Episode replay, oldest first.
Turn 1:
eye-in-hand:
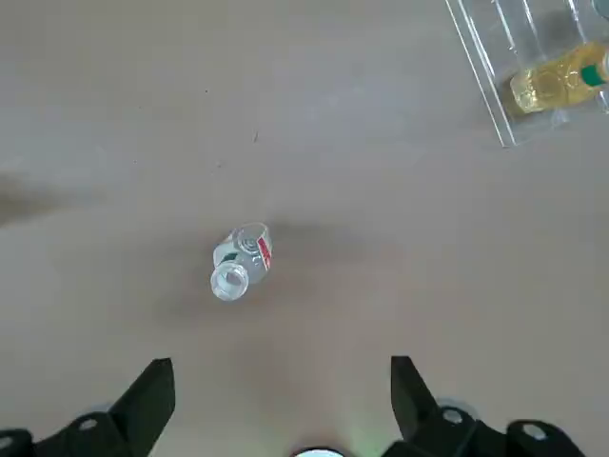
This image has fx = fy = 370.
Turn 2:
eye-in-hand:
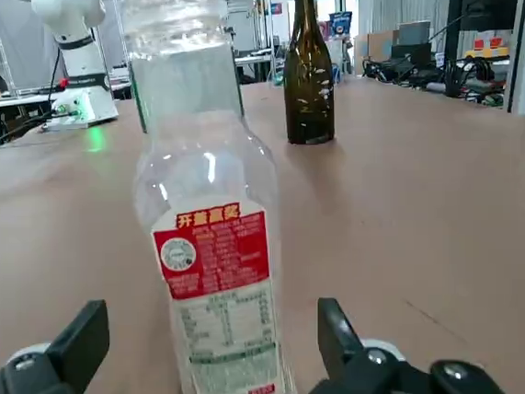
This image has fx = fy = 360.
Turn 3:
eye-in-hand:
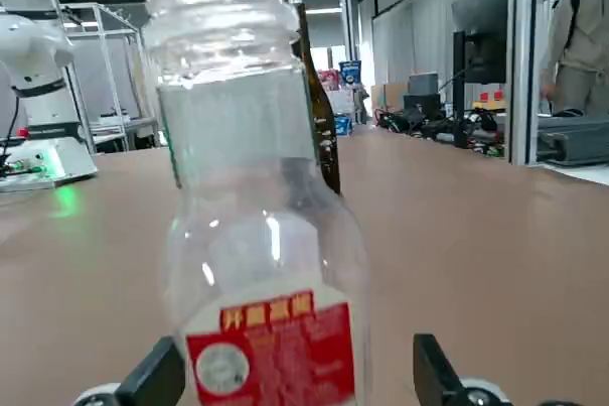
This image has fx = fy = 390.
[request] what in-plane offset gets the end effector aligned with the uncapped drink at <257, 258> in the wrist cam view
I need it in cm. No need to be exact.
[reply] 1 centimeter left, 5 centimeters up
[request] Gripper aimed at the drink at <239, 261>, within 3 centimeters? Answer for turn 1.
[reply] Nope
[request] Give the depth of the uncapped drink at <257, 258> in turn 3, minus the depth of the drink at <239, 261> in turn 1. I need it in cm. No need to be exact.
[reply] -33 centimeters
